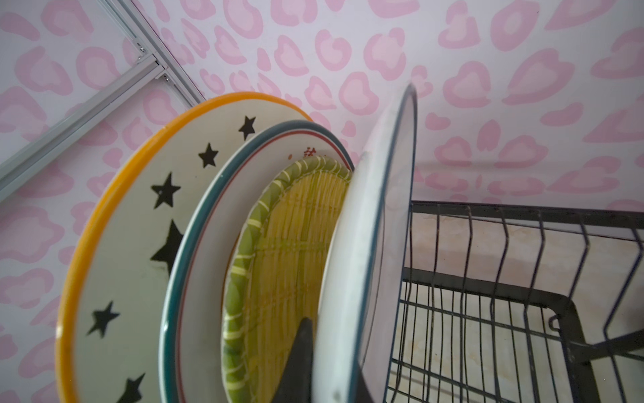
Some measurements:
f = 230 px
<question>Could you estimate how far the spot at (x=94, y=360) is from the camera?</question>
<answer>0.071 metres.</answer>
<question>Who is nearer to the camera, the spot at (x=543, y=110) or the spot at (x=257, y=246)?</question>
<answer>The spot at (x=257, y=246).</answer>
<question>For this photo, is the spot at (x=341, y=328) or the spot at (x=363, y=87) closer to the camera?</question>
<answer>The spot at (x=341, y=328).</answer>
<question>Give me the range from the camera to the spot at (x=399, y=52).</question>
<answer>0.314 metres.</answer>
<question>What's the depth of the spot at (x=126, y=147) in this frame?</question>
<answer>0.468 metres.</answer>
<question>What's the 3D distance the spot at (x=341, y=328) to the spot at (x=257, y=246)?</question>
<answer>0.057 metres.</answer>
